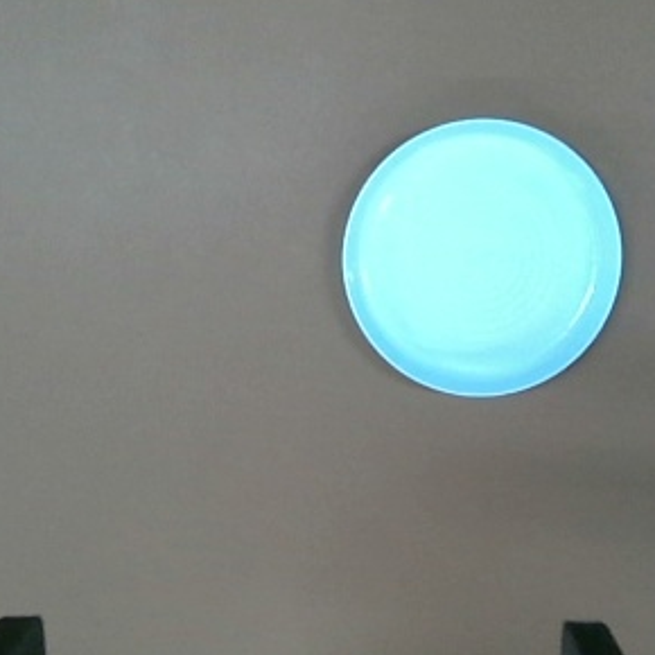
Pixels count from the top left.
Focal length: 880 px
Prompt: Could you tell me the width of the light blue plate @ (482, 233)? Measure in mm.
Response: 187 mm

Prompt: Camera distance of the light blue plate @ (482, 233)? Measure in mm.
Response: 597 mm

